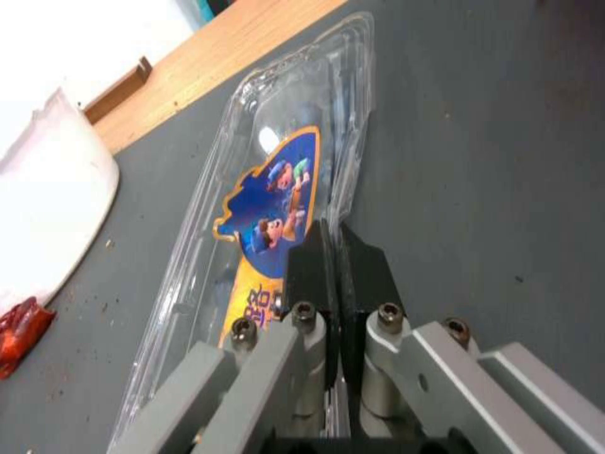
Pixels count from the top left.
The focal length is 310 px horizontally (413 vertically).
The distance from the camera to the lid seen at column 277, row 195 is 176 millimeters.
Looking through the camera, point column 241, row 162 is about 233 millimeters away.
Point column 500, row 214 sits 122 millimeters from the camera.
